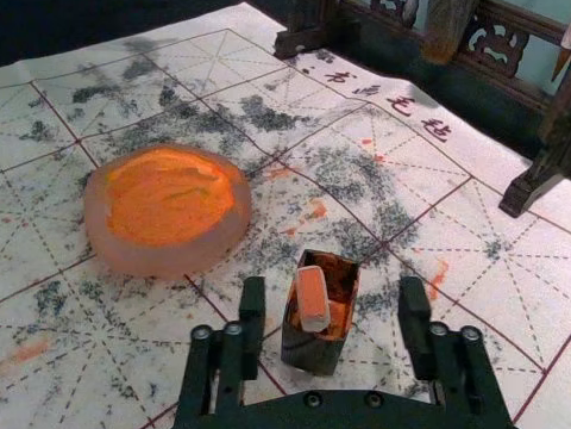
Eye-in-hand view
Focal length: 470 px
Quick question, how long is the small block at (309, 278) in cm? Number only.
=> 2.4
Depth to the small block at (309, 278), please. Report lengths in cm. Number only.
=> 17.4
Grasp planning: width of the small block at (309, 278) in cm? Number only.
=> 1.1
